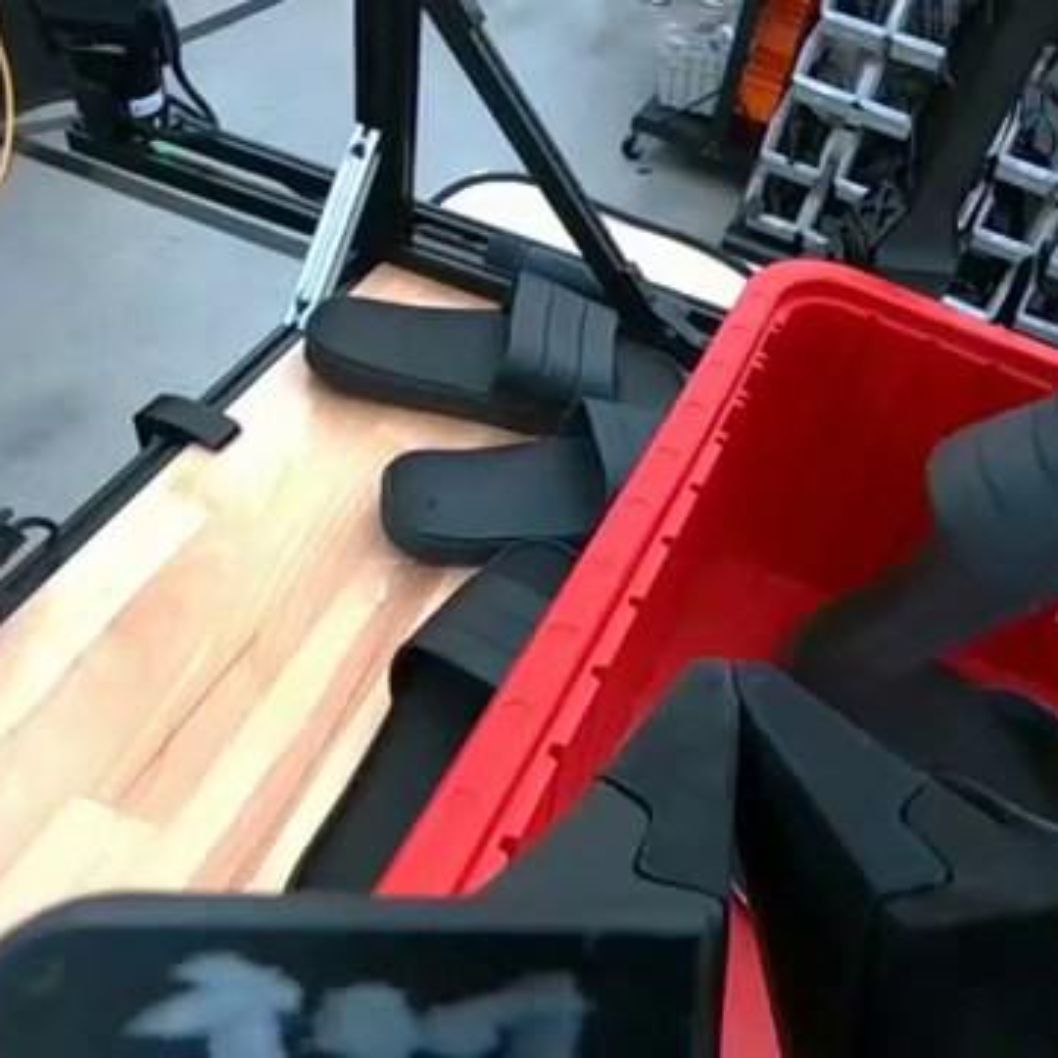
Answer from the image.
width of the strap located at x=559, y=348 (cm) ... 7.2
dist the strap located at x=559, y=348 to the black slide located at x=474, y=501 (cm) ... 12.6
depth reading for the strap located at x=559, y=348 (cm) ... 62.7
